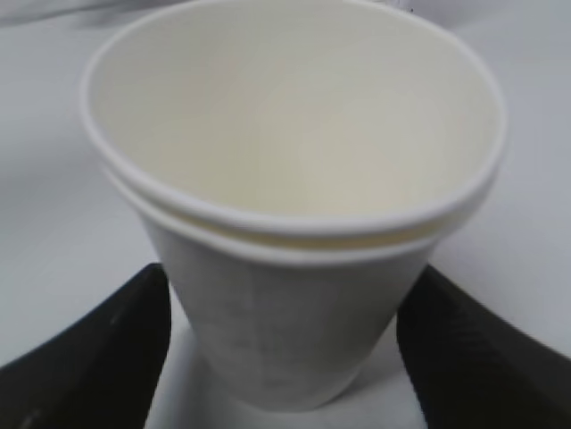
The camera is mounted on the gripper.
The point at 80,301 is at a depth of 15 centimetres.
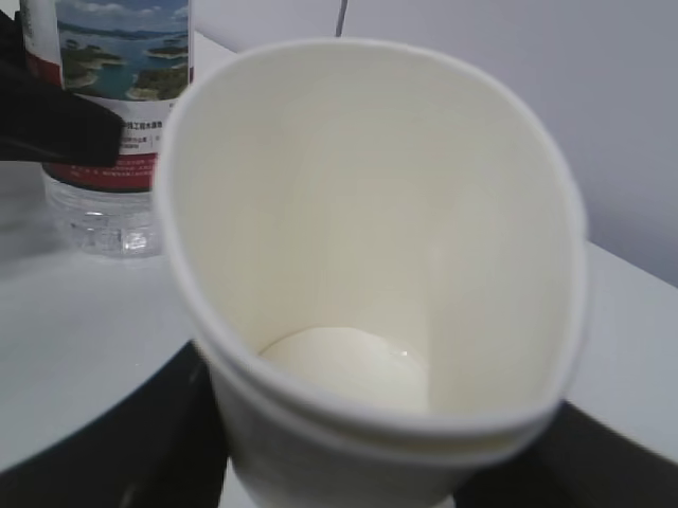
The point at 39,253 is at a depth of 25 centimetres.
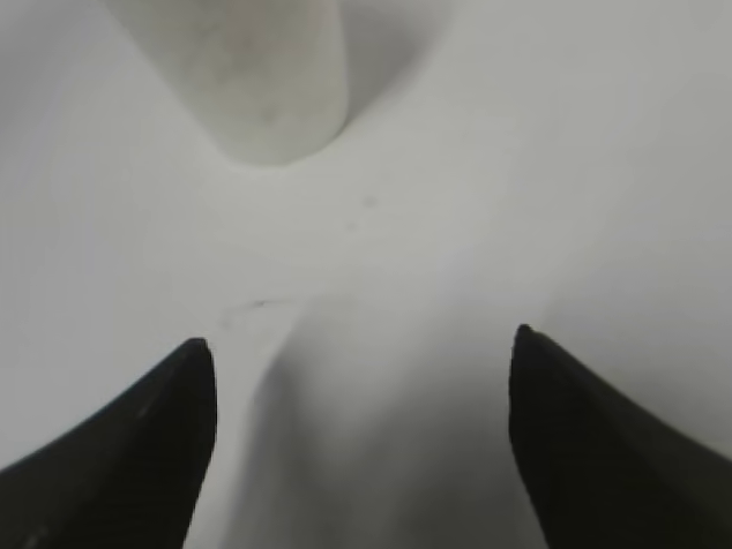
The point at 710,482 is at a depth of 7 centimetres.
